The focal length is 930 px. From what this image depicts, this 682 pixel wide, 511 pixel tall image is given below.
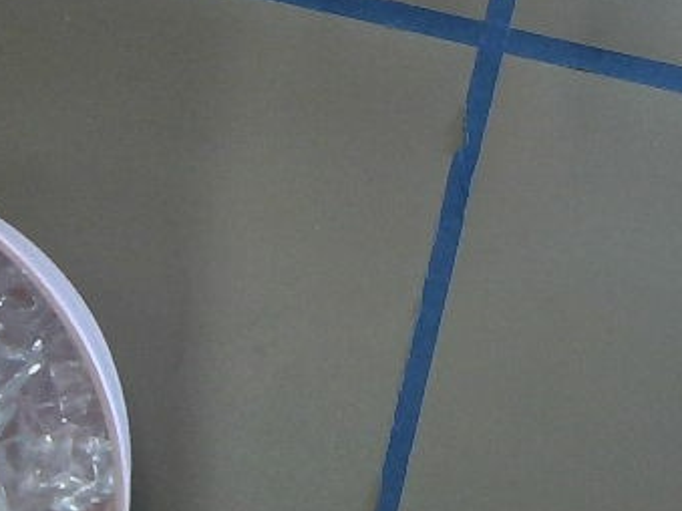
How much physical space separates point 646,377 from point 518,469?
0.209 feet

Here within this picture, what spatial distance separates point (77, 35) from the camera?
35.1cm

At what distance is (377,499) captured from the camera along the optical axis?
379mm

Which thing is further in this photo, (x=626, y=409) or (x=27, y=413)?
(x=626, y=409)

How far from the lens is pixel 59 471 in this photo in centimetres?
32.4

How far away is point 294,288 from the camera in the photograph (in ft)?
1.200

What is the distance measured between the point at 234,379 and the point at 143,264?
0.057m

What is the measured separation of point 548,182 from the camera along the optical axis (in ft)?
1.180

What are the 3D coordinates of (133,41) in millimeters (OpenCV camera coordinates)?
(-78, -81, 352)

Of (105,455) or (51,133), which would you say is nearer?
(105,455)

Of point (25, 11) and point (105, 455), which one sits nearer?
point (105, 455)

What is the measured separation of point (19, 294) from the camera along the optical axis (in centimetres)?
31.5

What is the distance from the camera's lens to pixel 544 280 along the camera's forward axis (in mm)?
366

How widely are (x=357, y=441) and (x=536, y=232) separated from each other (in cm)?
10.9

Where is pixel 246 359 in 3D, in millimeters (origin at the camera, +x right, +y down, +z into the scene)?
(-37, 40, 370)

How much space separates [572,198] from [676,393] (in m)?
0.091

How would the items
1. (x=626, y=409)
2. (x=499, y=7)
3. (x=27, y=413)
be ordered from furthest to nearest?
1. (x=626, y=409)
2. (x=499, y=7)
3. (x=27, y=413)

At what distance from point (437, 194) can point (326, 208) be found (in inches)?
1.71

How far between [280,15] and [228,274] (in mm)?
102

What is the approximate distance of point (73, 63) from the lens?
1.158 ft

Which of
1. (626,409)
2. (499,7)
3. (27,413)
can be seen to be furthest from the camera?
(626,409)

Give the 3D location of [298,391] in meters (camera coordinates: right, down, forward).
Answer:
(-0.016, 0.053, 0.372)

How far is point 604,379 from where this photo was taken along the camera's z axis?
0.372 meters
